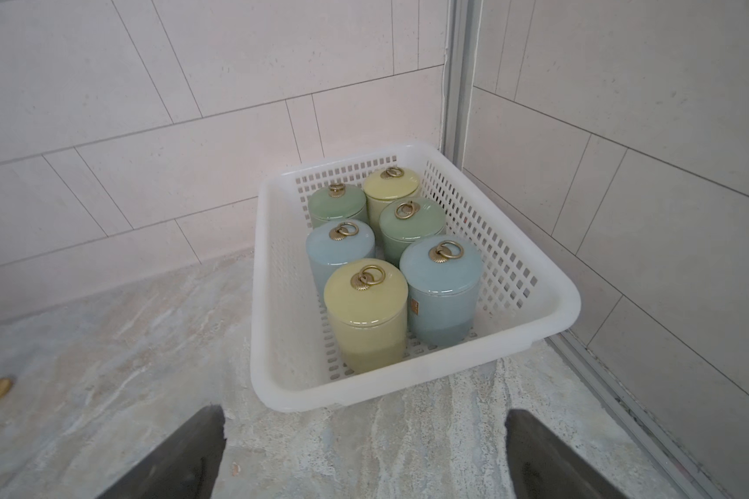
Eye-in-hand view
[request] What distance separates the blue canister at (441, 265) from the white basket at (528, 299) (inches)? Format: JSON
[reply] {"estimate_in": 3.4}
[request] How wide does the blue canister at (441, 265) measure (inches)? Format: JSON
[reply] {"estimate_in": 2.6}
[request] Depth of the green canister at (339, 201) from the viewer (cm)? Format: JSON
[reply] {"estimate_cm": 39.2}
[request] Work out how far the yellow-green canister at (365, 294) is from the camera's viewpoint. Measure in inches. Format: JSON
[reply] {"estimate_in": 10.7}
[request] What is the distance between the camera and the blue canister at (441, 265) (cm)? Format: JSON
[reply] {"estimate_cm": 28.5}
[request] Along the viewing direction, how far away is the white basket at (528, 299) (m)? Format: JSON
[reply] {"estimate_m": 0.279}
